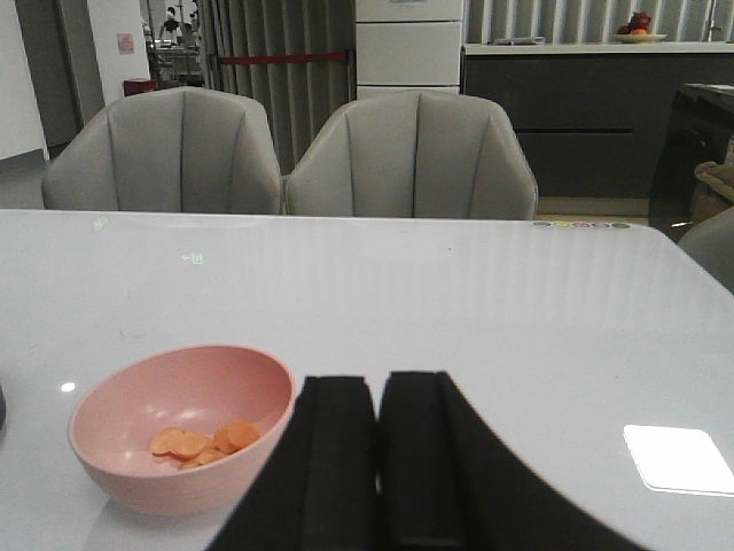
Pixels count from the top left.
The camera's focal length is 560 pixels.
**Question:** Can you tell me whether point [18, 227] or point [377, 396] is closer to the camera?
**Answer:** Point [377, 396].

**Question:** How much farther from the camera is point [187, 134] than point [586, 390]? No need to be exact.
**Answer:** 77cm.

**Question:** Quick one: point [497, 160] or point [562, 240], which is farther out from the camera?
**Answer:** Point [497, 160].

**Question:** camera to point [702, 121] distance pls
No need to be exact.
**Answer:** 184cm.

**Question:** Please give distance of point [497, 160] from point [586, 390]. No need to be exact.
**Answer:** 68cm.

